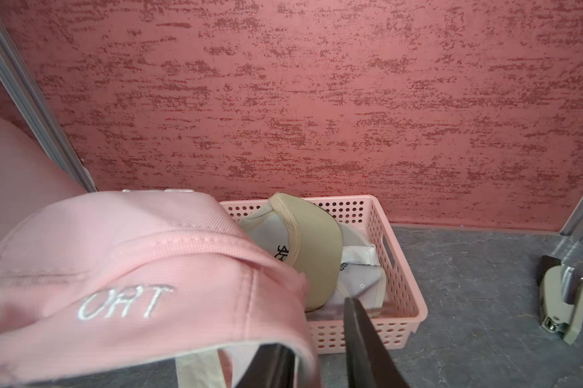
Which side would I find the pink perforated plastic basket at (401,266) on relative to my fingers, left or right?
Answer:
Right.
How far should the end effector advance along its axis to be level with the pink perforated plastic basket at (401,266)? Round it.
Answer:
19 cm.
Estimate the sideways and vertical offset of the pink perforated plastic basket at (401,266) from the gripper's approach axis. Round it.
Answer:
12 cm right, then 17 cm down.
